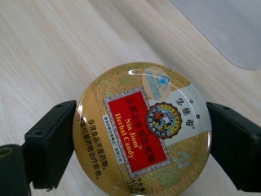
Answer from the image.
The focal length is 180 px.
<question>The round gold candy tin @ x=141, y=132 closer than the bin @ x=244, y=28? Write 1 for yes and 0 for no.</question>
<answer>1</answer>
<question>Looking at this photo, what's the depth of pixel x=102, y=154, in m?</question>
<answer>0.072</answer>
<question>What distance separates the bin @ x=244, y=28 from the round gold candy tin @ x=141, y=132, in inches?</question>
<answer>6.1</answer>
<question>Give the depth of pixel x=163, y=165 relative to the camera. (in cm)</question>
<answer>7.3</answer>
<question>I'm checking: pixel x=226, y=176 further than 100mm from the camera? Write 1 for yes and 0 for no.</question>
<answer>1</answer>
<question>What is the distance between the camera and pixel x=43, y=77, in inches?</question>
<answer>5.7</answer>
